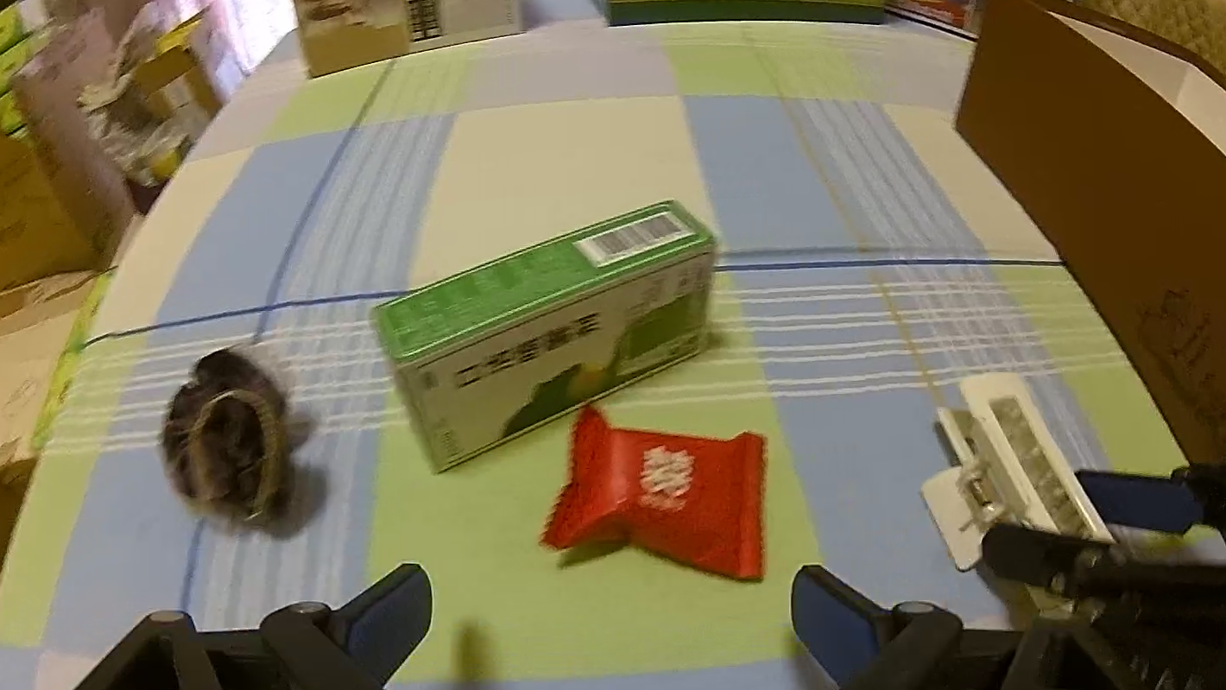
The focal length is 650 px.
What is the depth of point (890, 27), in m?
0.496
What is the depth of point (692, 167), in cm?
33.0
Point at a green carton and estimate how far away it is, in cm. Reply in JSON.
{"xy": [498, 349], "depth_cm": 19.2}
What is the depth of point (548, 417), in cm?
22.7
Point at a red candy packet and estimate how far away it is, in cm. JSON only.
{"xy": [685, 496], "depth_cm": 18.6}
